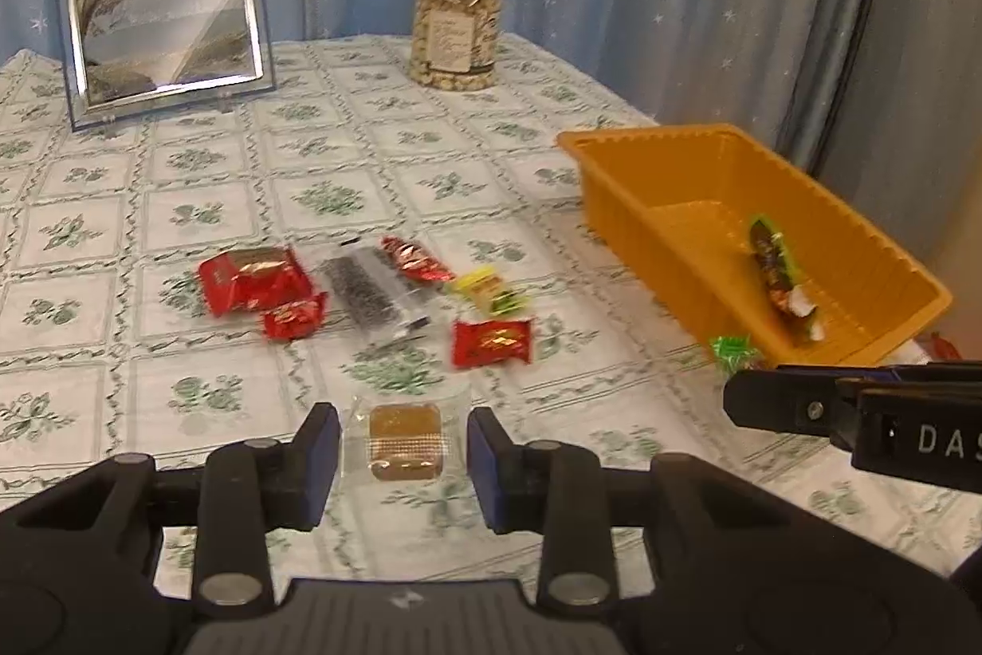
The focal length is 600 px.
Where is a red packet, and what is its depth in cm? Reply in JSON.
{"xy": [493, 340], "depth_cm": 32.6}
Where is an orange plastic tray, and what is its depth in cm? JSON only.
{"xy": [675, 199], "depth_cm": 48.4}
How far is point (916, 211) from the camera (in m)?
0.99
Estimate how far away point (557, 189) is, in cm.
49.0
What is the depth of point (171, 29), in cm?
53.5
